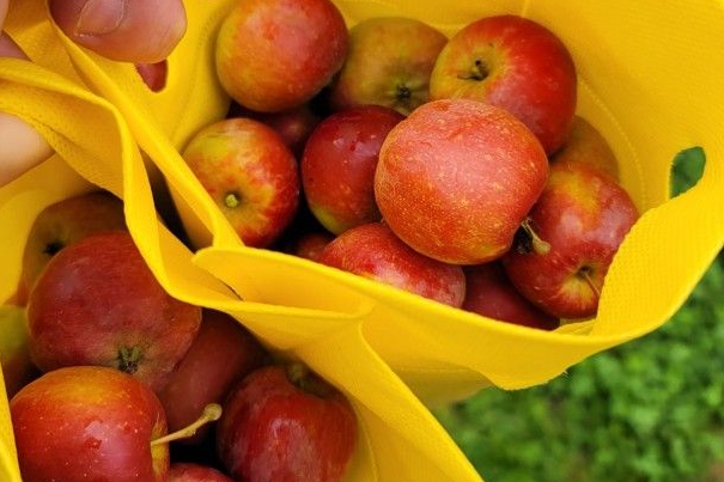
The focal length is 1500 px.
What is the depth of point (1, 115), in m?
0.529
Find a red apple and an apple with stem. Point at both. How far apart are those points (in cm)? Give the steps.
Red apple: at (108, 312), depth ≈ 60.1 cm
Apple with stem: at (93, 445), depth ≈ 54.4 cm
Gap in the image plane ≈ 4.3 cm
Depth gap = 60.1 - 54.4 = 5.7 cm
Total distance = sqrt(gap in the image plane^2 + depth gap^2) = sqrt(4.3^2 + 5.7^2) = 7.1 cm
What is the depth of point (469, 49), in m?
0.634
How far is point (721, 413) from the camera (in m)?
0.862
